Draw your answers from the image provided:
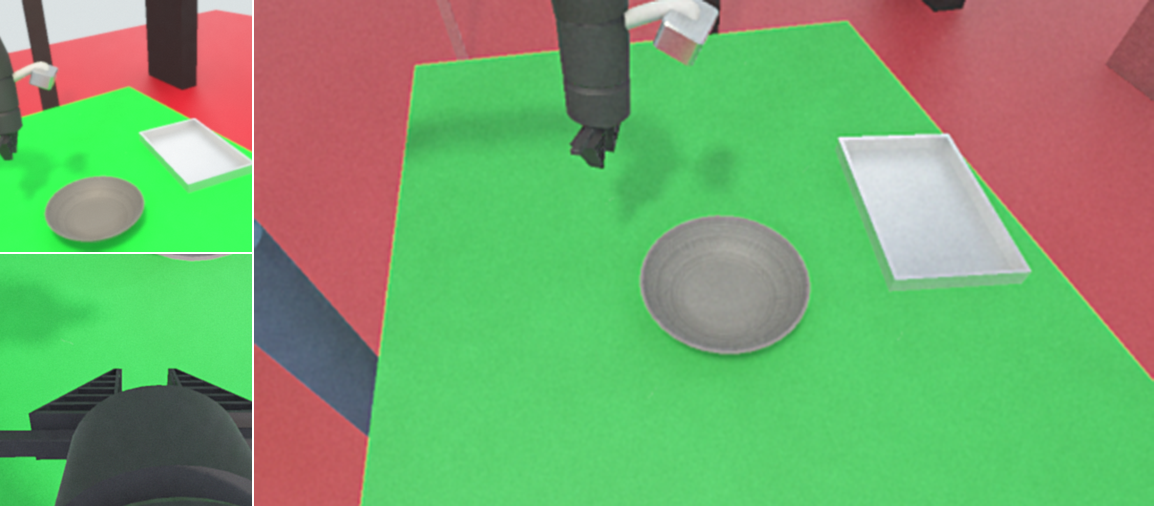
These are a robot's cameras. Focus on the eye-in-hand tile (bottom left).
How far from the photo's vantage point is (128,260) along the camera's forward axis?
217mm

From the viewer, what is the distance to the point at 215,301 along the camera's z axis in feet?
0.802

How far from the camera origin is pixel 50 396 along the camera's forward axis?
11.05 inches

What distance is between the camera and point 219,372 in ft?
0.940

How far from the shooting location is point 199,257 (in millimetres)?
188

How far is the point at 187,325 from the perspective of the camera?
10.02 inches
